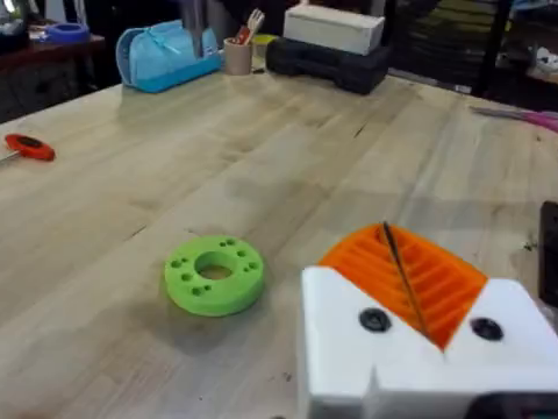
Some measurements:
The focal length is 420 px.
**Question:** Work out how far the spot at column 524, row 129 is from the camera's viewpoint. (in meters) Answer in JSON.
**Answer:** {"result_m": 0.772}

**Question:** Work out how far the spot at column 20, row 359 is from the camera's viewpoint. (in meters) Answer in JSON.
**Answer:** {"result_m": 0.319}

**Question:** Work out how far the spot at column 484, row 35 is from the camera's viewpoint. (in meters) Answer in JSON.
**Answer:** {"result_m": 1.448}

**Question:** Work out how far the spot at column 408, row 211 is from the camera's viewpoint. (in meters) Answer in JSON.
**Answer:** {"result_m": 0.527}

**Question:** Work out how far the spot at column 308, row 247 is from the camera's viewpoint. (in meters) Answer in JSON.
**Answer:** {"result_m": 0.454}

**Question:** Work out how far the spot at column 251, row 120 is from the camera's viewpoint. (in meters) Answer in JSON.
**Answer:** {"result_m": 0.701}

